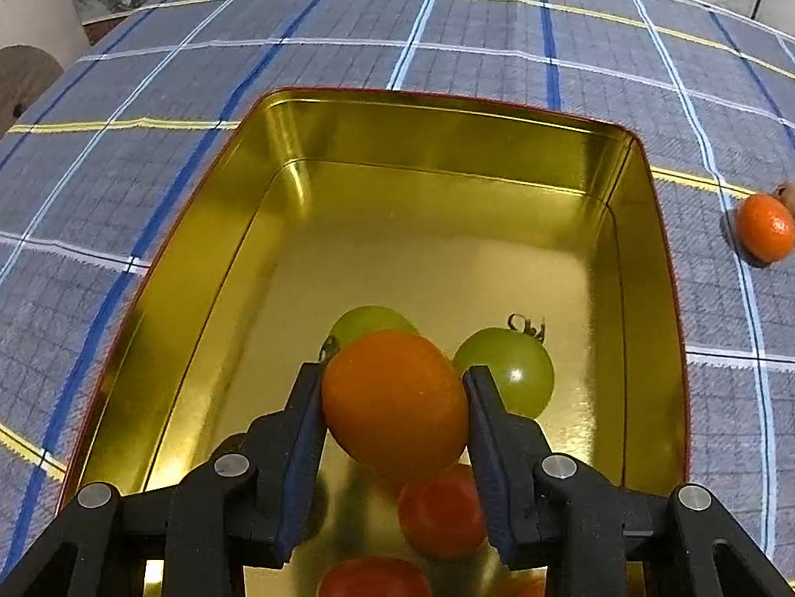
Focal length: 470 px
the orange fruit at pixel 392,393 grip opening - 0.032 meters
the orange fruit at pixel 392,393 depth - 0.096 meters
